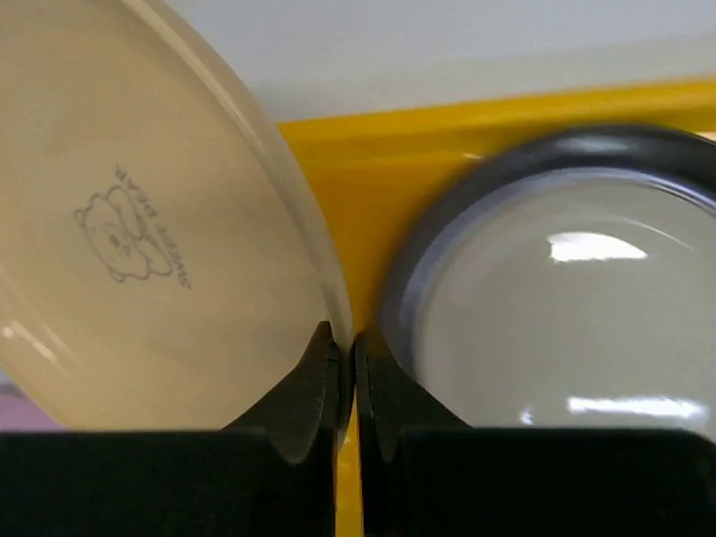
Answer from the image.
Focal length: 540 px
So how far away from us is pixel (331, 339) in this picture? Tell me briefly.
Looks like 129 mm.
Would pixel (71, 387) be more than 300 mm from the camera in this shot? Write 1 for yes and 0 for no.
0
Could you estimate how far pixel (588, 209) is from the camera? Answer in a sentence.
It's about 258 mm away.
Distance of pixel (346, 164) from the lens? Tell me briefly.
307 mm from the camera.
Between pixel (707, 521) and pixel (49, 148), what's closest to the camera? Answer in a sentence.
It's pixel (707, 521).
Pixel (461, 331) — depth? Answer in a sentence.
The depth is 283 mm.
Please give distance of pixel (71, 387) from pixel (331, 339). Tell me briefly.
About 136 mm apart.
